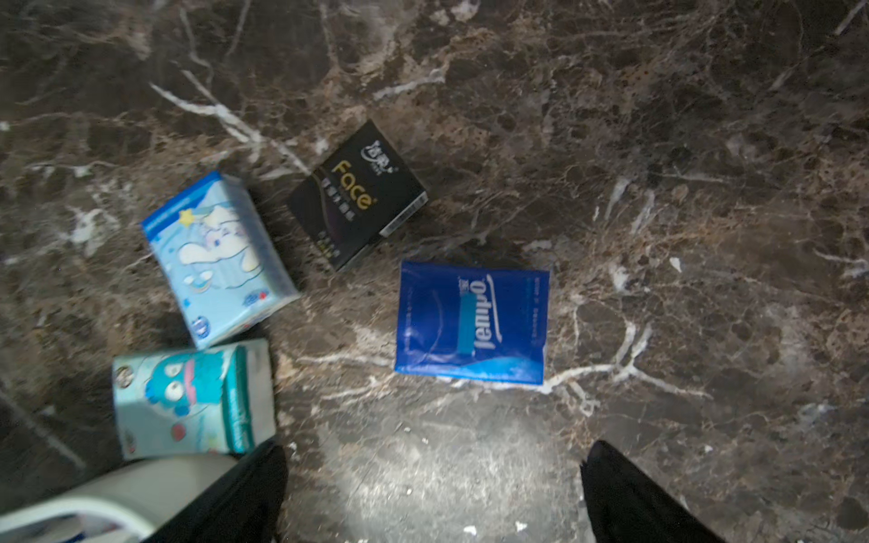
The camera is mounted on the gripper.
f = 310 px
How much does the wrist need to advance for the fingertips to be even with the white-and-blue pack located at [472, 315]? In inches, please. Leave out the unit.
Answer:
2.5
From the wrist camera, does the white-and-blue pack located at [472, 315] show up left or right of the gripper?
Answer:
right
